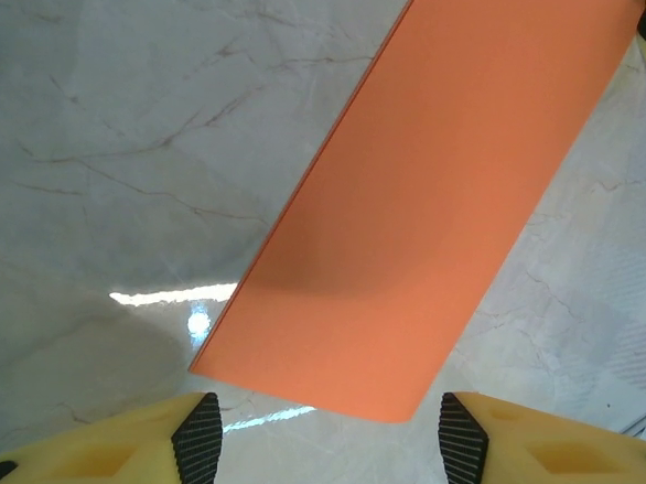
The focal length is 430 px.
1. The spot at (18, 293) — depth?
About 7.0 centimetres.
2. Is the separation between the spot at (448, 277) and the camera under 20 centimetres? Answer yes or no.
Yes.
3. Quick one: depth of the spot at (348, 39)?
About 8.9 centimetres.
